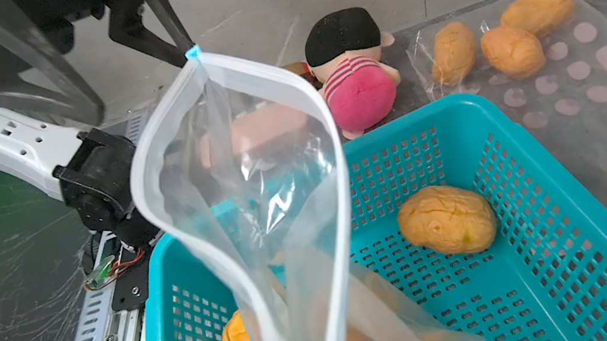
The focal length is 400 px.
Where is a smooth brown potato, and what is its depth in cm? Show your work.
Pixel: (511, 47)
Endpoints: (494, 28), (534, 73)
Span in pixels = sqrt((534 - 494)^2 + (73 - 28)^2) = 60 px
Actual span: about 7.5 cm
Depth = focal length * actual span / span in pixels = 400 * 7.5 / 60 = 50.0 cm
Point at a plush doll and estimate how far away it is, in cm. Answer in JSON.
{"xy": [346, 40], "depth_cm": 55.2}
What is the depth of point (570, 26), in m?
0.542
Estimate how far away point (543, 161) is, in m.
0.315
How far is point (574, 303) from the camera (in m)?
0.309
